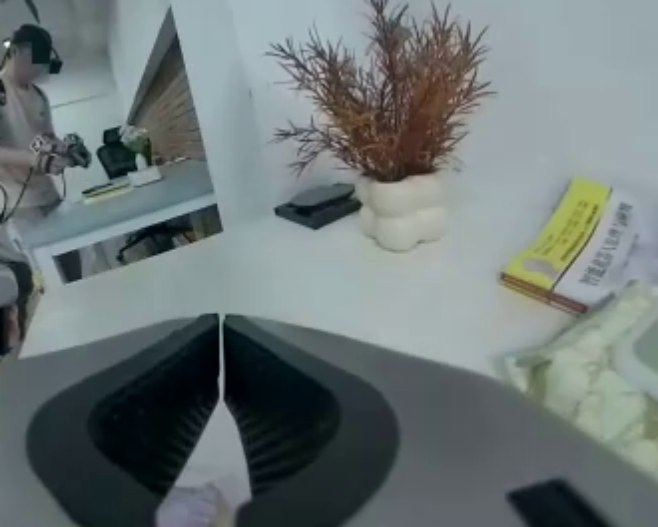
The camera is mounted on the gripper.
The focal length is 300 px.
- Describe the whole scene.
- A gripper with dark ribbed jaws reaches over a white tabletop that holds a pale vase of reddish-brown foliage, a small black object, a yellow and white book and a patterned pale green item. At the upper left, a person wearing a headset and holding devices is visible near another desk and a black chair.
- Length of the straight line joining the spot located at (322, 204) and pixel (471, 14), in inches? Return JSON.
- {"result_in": 13.3}
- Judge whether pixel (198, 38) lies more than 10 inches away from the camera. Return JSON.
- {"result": true}
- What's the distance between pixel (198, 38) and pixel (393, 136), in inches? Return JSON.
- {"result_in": 22.5}
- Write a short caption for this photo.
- Gripper's view of a white tabletop
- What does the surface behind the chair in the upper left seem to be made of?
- Brown wood or brick
